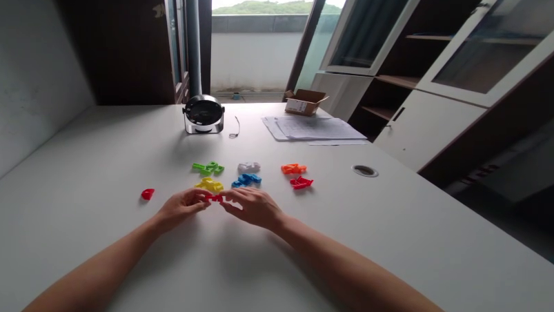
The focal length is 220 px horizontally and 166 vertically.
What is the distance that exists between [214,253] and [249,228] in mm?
96

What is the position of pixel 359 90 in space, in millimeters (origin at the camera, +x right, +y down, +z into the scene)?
(651, -734, 2145)

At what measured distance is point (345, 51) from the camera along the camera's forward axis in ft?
6.66

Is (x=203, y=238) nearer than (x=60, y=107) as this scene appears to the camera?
Yes

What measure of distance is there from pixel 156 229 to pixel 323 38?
2.42 m

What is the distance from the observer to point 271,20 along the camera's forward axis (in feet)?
8.41

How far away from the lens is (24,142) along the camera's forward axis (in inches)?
18.58

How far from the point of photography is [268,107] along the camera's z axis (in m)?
1.15

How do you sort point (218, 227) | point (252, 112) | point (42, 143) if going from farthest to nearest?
point (252, 112)
point (42, 143)
point (218, 227)

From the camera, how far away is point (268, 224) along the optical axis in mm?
439

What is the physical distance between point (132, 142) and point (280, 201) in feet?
1.91

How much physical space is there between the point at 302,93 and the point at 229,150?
586 millimetres

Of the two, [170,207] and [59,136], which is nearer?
[170,207]

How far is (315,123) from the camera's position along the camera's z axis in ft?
3.35

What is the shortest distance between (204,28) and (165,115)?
49.41 inches

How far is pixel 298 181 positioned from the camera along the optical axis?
63.0 cm

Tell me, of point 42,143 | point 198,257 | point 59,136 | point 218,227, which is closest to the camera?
point 198,257

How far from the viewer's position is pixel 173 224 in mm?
389

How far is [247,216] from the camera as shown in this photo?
1.447ft

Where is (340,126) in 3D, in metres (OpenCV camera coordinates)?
(0.244, -0.167, 1.033)

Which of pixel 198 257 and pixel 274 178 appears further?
pixel 274 178

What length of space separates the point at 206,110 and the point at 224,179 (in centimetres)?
33.7

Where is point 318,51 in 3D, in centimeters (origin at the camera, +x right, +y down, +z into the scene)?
(34.0, -122.2, 209.4)
